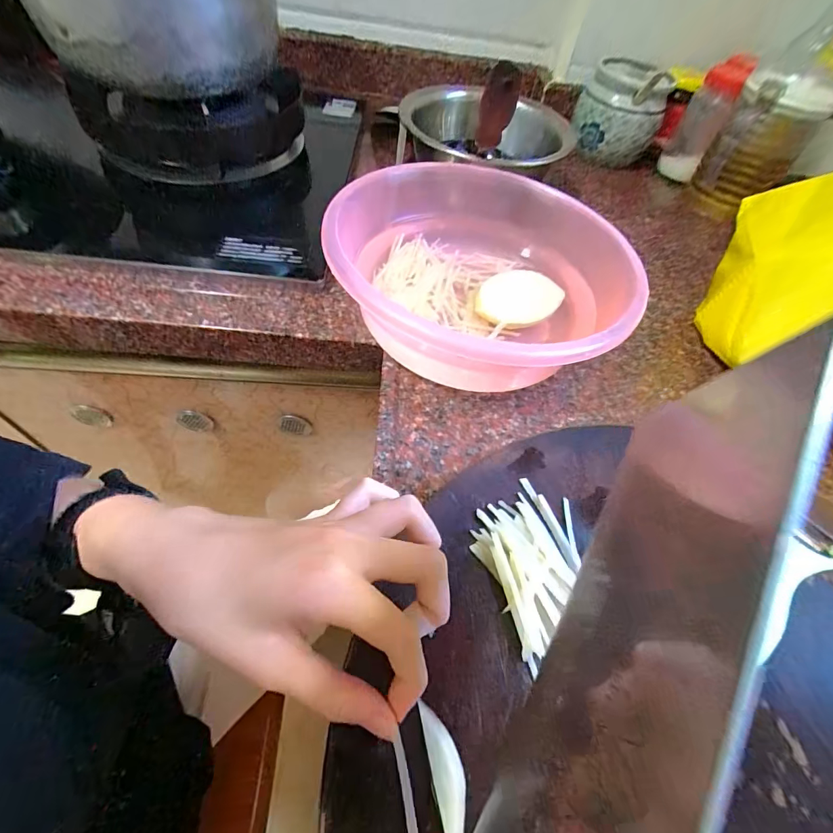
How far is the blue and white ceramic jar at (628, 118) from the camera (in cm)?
57.5
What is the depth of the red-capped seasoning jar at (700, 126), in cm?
55.6
